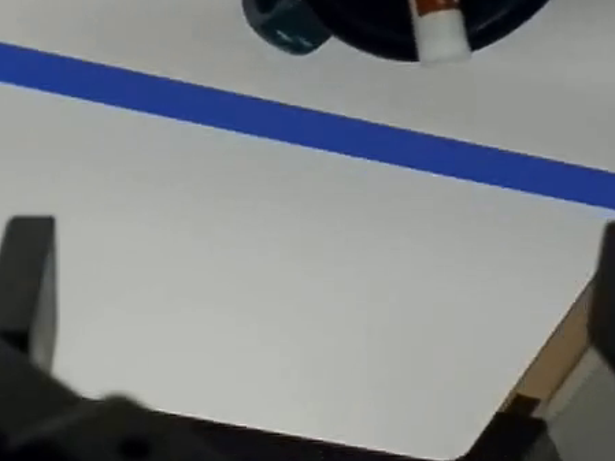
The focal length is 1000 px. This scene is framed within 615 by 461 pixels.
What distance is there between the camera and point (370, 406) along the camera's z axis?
68.8 centimetres

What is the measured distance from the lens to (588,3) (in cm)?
49.0

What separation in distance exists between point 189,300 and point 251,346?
0.06 meters

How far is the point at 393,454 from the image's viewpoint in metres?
0.73

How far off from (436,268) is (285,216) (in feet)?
0.32

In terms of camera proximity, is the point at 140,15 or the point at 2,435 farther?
the point at 140,15

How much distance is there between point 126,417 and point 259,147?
443 millimetres

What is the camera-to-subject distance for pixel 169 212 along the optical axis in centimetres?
56.1

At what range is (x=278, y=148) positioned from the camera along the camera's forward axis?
53.6 centimetres

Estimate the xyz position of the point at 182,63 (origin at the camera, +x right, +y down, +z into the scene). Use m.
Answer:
(-0.062, -0.083, 0.493)

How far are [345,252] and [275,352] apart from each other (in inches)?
3.70

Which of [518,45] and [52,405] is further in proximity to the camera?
[518,45]

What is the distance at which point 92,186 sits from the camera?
0.54m

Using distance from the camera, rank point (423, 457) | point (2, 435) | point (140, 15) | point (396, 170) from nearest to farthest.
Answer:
1. point (2, 435)
2. point (140, 15)
3. point (396, 170)
4. point (423, 457)

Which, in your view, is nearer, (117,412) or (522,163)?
(117,412)

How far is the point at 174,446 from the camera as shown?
0.09 m

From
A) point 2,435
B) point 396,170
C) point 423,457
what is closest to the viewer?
point 2,435

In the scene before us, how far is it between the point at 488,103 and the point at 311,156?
0.304 ft

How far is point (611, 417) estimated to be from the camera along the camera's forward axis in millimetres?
1677

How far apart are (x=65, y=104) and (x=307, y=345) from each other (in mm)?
231

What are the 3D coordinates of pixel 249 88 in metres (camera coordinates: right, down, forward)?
(-0.029, -0.072, 0.508)

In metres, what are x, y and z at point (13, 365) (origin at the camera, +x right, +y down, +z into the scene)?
(-0.033, 0.015, 0.110)

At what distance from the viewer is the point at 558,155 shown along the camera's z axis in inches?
21.83
